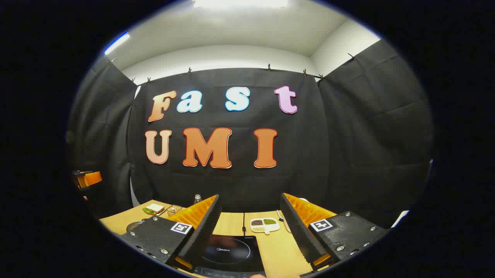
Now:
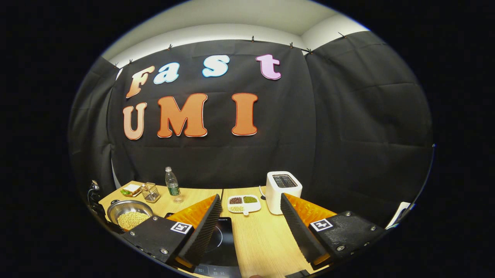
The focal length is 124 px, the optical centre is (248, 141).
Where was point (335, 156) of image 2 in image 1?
[345, 182]
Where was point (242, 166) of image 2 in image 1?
[262, 194]
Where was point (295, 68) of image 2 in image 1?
[309, 98]
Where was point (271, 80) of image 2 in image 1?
[288, 114]
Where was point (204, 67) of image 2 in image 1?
[226, 99]
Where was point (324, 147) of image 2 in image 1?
[336, 174]
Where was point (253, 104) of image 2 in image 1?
[273, 139]
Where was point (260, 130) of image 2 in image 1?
[279, 163]
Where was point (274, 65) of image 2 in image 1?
[291, 97]
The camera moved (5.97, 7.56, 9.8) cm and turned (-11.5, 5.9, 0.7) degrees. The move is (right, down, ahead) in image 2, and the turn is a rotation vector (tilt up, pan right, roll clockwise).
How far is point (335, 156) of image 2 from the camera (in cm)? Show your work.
Match in image 1: (345, 182)
Lens distortion: too large to triangulate
Estimated depth: about 72.0 cm
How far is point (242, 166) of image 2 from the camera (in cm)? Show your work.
Match in image 1: (262, 194)
Lens distortion: too large to triangulate
Estimated depth: about 81.4 cm
